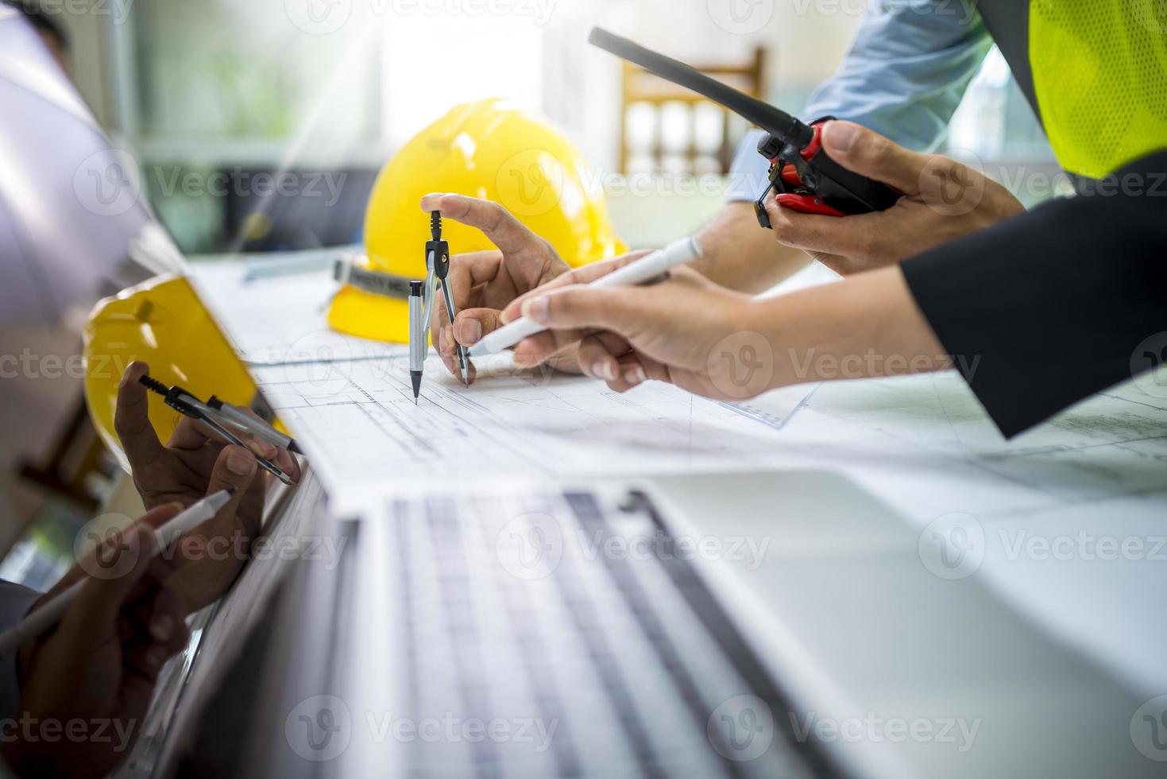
What distance is there between the red and black radio @ 778,146 and the white pen @ 612,279? Use cm. Return JSON.
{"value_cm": 16.1}
Would a ruler show the red and black radio @ 778,146 as wider than 20 cm? Return JSON.
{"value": false}
Depth estimate for the yellow hard hat @ 470,169, please. Use cm. Return JSON.
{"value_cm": 85.3}
I want to know how far the white pen @ 612,279 is from the camera. Use cm. Return JSON.
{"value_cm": 55.6}
Going by actual dimensions, which is the bigger object here, the red and black radio @ 778,146 or the white pen @ 612,279? Return JSON.
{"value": "red and black radio"}
